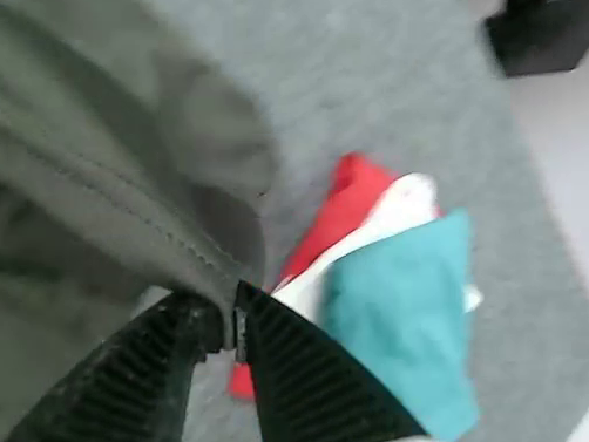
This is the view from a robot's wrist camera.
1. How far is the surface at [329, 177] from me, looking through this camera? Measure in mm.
350 mm.
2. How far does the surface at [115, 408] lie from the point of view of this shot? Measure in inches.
3.4 in.
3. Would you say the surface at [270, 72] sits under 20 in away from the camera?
Yes.
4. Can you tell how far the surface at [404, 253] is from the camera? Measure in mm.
326 mm.
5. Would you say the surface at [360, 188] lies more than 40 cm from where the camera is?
No.
